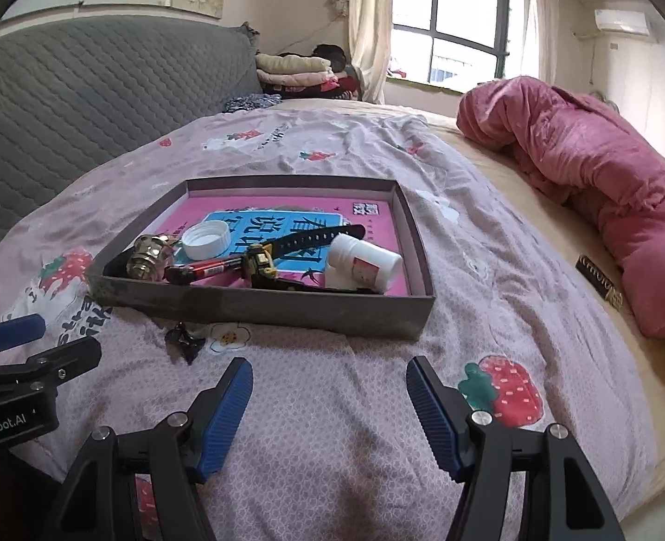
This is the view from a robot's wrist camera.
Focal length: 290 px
Need the closer of the point at (239, 119) and the point at (232, 399) to the camera.
the point at (232, 399)
Tell me the distance from the viewpoint to the point at (209, 257).
Looks like 25.2 centimetres.
Give me the range from the camera to the point at (241, 125).
Its depth is about 76.6 centimetres.
